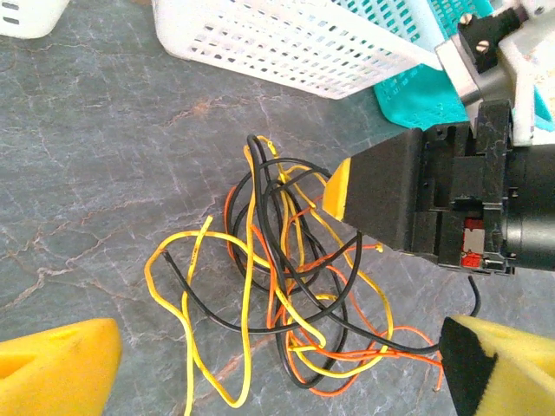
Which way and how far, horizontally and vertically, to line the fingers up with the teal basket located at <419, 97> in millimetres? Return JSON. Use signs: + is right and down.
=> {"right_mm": 148, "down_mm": -22}
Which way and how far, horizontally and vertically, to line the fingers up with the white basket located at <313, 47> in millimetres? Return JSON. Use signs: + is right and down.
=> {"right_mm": 25, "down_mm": -70}
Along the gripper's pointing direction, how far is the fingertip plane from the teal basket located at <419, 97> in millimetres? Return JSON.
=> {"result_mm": 305}
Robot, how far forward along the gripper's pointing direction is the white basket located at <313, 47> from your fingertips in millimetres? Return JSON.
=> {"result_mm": 206}
